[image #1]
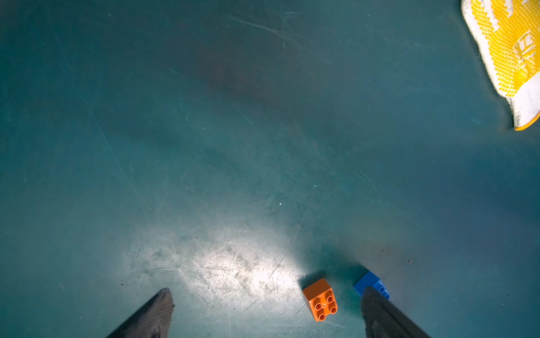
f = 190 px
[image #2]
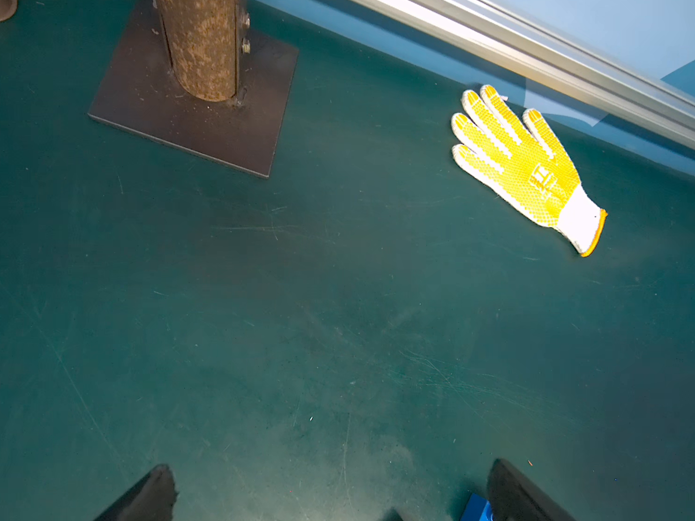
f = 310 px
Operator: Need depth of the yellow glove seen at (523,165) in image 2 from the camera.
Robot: Approximately 38.7 centimetres.
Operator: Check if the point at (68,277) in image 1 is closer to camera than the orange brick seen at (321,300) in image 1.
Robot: yes
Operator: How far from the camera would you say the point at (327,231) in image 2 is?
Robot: Close to 29.1 centimetres.
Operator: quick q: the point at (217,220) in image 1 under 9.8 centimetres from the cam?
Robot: no
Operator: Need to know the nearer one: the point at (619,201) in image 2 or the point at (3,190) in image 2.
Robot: The point at (3,190) in image 2 is nearer.
